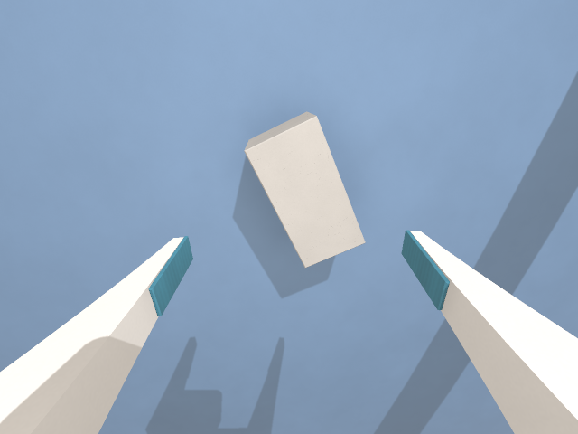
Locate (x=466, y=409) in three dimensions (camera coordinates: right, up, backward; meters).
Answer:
(0.249, -0.269, -0.383)

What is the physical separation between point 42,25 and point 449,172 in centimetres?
31.7

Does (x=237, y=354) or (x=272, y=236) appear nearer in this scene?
(x=272, y=236)

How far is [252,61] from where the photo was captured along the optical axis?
0.193m

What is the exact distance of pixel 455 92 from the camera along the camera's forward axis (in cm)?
21.1

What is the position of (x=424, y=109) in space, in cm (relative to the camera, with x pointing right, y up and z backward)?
(10.7, 8.4, -21.5)

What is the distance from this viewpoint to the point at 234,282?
0.884ft

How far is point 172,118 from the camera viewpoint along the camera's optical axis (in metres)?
0.205

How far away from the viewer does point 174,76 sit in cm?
19.4

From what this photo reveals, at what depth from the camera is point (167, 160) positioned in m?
0.217

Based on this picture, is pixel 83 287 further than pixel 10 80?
Yes

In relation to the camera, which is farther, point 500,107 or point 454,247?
point 454,247

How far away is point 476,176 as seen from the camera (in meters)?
0.241

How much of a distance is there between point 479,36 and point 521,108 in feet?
0.227

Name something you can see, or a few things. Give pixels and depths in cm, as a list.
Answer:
- block [305,188]: 18.3 cm

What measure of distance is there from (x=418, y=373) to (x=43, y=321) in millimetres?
426

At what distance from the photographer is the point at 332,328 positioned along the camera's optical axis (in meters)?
0.303

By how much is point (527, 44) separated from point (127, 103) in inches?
11.69
